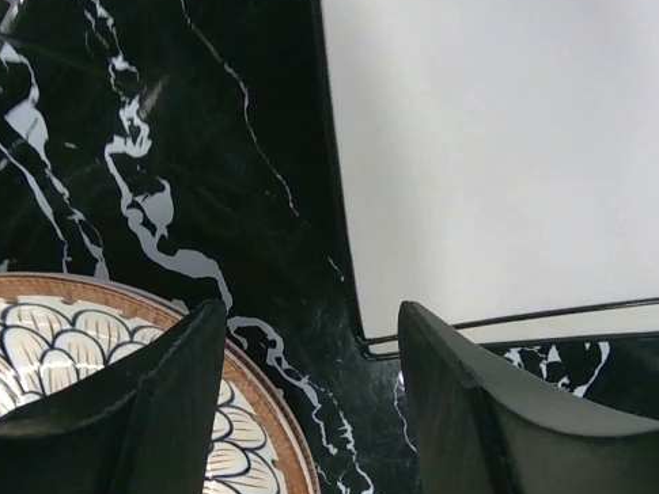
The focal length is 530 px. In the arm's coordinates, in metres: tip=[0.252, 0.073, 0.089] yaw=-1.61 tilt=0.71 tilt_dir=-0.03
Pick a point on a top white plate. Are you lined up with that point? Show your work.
Top white plate: at (538, 94)
Where the gripper would land, going straight down: (314, 260)
Error right in the picture ~ 0.080 m
Error up in the picture ~ 0.065 m
Picture right, in the arm's axes = (cos(yaw), sin(yaw)) = (cos(-1.61), sin(-1.61)) = (-0.039, -0.999)
Picture up, in the arm's axes = (-sin(yaw), cos(yaw)) = (0.999, -0.039)
Move = error right * picture right + error up * picture up = 0.080 * (-0.039, -0.999) + 0.065 * (0.999, -0.039) = (0.062, -0.082) m
Goal = tip + move = (0.252, 0.073) + (0.062, -0.082) = (0.314, -0.009) m
Distance to move = sqrt(0.062**2 + (-0.082)**2) = 0.103 m
Lined up (within 0.02 m)? 0.103 >= 0.02, so no
